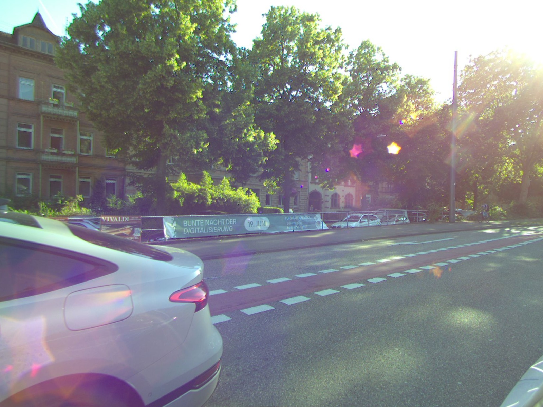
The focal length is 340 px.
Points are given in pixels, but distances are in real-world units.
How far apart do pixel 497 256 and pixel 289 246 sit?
5.96m

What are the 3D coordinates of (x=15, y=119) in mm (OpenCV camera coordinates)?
(-19456, -6148, 25540)

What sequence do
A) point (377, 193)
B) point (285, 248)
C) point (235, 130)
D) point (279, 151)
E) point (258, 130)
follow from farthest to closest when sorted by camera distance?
point (377, 193), point (279, 151), point (258, 130), point (235, 130), point (285, 248)

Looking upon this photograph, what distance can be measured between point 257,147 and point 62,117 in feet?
60.4

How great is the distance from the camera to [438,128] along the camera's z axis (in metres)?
31.3

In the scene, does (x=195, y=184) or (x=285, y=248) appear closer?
(x=285, y=248)

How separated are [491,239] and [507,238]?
1.16 m

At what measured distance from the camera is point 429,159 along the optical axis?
36.7m

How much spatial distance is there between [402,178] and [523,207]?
12.6 m

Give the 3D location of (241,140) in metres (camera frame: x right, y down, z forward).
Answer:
(-1.49, -3.03, 16.90)

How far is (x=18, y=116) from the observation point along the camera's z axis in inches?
1009

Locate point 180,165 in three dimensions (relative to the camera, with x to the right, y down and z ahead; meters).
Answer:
(-5.06, -2.03, 18.72)

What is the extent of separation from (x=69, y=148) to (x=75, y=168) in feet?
7.05

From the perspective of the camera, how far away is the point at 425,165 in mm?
32957

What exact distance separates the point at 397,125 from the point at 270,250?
24.1 metres

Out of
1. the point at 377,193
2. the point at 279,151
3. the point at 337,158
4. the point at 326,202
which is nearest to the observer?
the point at 279,151

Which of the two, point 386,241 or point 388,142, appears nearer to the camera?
point 386,241

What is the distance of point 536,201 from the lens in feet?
114

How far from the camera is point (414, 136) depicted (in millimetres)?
31622

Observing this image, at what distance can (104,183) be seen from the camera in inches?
1173

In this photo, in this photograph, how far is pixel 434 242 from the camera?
505 inches

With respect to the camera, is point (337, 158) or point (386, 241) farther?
point (337, 158)

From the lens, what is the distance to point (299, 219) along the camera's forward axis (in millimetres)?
15294
